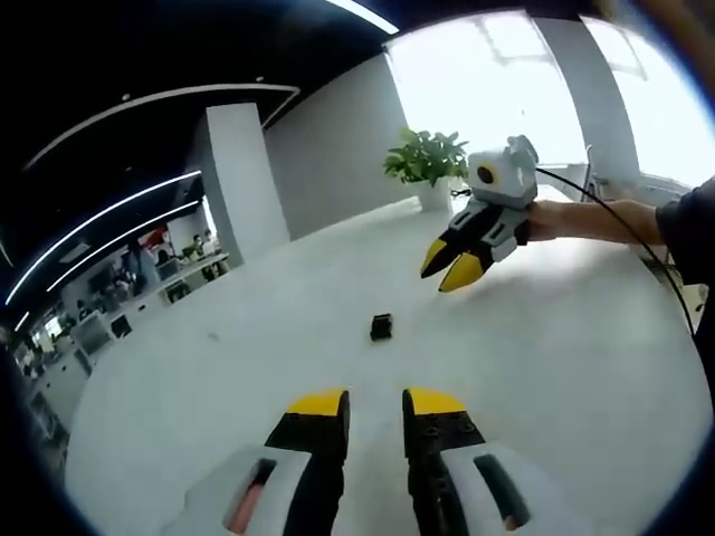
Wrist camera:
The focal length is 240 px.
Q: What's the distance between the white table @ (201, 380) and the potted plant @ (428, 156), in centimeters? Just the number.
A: 92.6
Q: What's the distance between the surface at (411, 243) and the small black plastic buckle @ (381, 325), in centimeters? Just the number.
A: 30.9
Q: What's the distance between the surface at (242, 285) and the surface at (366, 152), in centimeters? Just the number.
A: 243.6
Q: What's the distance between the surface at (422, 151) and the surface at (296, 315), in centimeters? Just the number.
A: 79.9
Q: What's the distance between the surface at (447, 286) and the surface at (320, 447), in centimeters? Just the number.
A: 18.8
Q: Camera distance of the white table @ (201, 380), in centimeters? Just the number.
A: 20.6
